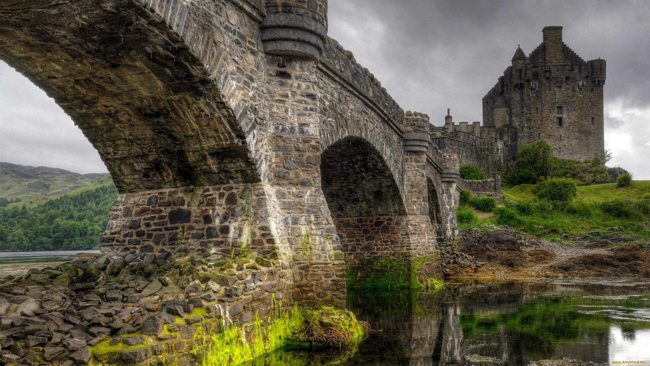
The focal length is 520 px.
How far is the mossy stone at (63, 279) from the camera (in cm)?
605.1
